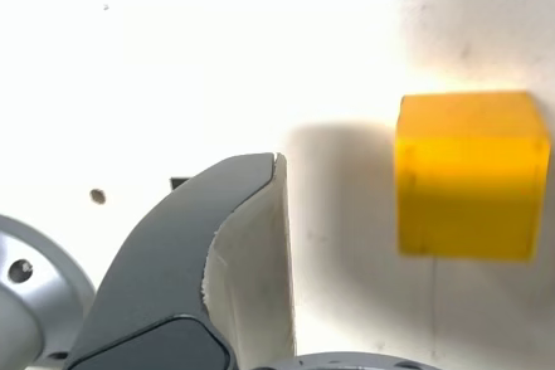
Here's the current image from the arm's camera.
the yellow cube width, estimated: 1.6 inches
